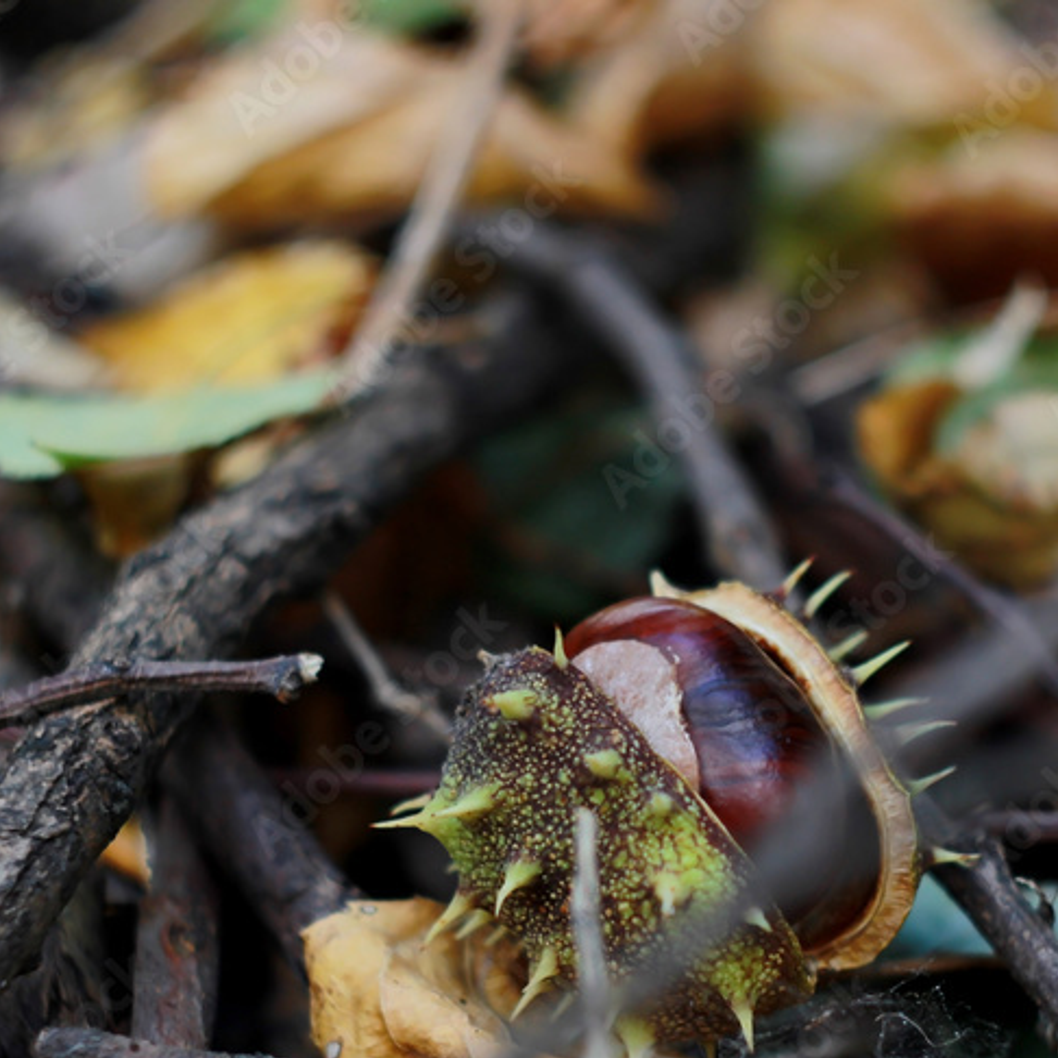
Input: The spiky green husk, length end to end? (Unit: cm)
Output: 4.6
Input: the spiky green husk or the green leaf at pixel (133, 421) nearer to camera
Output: spiky green husk
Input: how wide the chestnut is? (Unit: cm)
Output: 4.9
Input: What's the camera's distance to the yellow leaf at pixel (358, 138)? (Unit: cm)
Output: 30.0
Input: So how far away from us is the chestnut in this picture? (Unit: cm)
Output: 18.2
